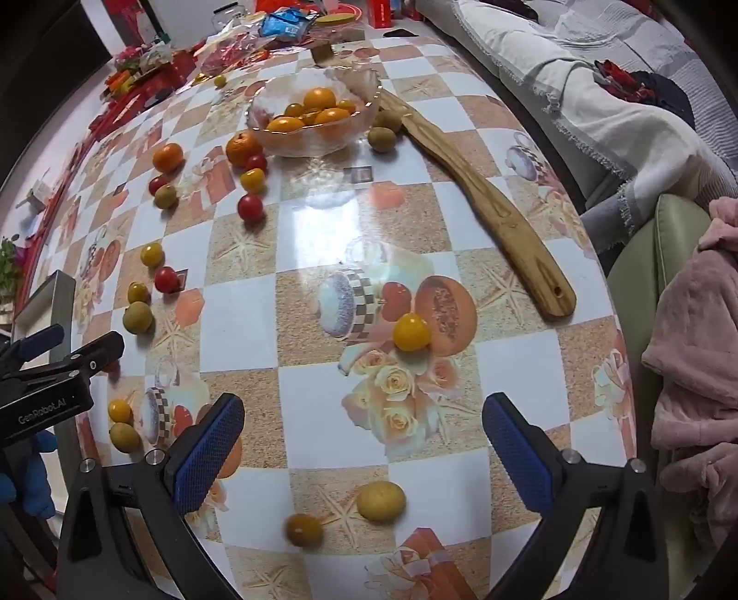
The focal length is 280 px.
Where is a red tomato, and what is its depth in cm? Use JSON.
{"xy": [249, 205], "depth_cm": 19.2}
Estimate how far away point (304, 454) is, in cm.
15.7
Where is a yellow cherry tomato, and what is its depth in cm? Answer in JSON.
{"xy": [411, 334], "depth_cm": 15.9}
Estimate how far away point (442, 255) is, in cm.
18.8
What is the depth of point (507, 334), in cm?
16.7
